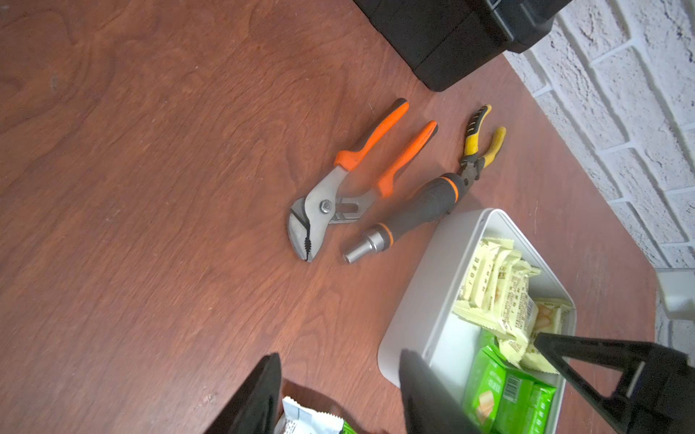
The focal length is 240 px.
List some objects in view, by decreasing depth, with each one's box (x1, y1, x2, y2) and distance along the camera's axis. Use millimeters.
- yellow handled pliers: [458, 105, 506, 182], 302 mm
- green snack package: [476, 329, 498, 350], 281 mm
- yellow snack packet: [500, 288, 539, 367], 268 mm
- yellow snack packet: [494, 260, 532, 334], 266 mm
- green snack package: [463, 346, 506, 434], 262 mm
- green snack package: [493, 369, 556, 434], 260 mm
- yellow snack packet: [486, 250, 521, 322], 256 mm
- black toolbox: [354, 0, 570, 92], 243 mm
- black screwdriver handle: [372, 173, 470, 250], 240 mm
- yellow snack packet: [452, 300, 513, 339], 238 mm
- yellow snack packet: [457, 239, 499, 302], 238 mm
- yellow snack packet: [468, 239, 501, 308], 234 mm
- yellow snack packet: [469, 239, 514, 311], 233 mm
- white plastic bin: [378, 208, 577, 434], 207 mm
- orange handled pliers: [288, 98, 438, 262], 202 mm

